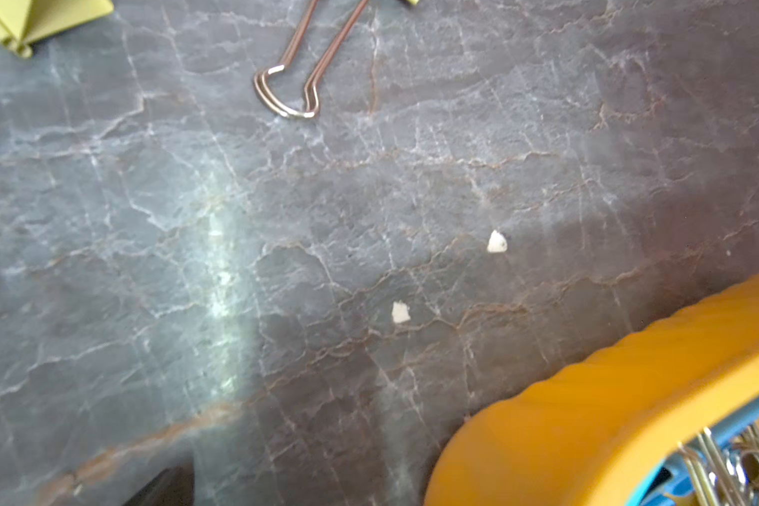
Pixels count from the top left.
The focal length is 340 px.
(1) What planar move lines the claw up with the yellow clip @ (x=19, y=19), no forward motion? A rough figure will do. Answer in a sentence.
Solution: You point straight at the yellow clip @ (x=19, y=19) after moving 9 cm to the left and 11 cm up.
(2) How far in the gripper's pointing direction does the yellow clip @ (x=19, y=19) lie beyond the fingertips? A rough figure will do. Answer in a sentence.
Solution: In the pointing direction, the distance still to close between the jaws and the yellow clip @ (x=19, y=19) is 5 cm.
